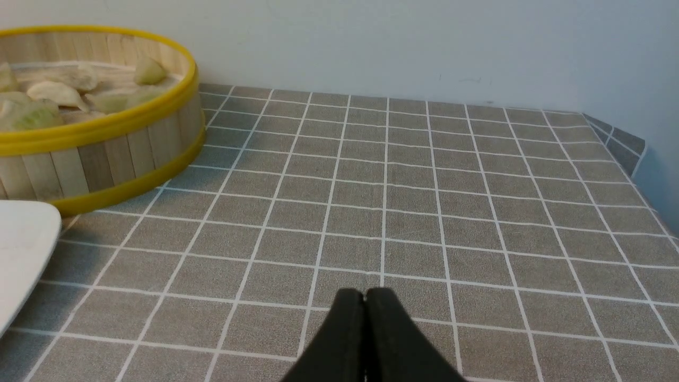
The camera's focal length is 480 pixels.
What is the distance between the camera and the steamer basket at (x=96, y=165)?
About 0.32 metres.
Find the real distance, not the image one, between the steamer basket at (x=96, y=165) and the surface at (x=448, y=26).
Roughly 0.34 metres.
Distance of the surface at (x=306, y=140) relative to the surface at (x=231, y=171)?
About 0.08 metres, straight-line.
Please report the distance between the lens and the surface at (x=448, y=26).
Somewhere near 0.48 metres.
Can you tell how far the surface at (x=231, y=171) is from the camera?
0.39 metres or so.
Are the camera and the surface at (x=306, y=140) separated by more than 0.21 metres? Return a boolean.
True
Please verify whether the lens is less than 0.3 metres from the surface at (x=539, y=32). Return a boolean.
False
